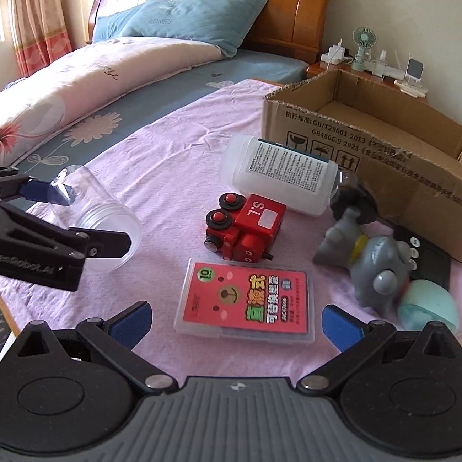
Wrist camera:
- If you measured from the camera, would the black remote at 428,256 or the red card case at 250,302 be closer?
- The red card case, by the look of it.
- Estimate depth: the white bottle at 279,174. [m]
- Roughly 0.180 meters from the viewpoint.
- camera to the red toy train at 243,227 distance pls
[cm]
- Estimated at 18.3 centimeters.
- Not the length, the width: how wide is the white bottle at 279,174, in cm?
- 4.0 centimeters wide.
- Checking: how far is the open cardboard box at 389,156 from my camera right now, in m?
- It's roughly 0.180 meters from the lens.
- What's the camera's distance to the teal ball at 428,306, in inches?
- It's 5.9 inches away.
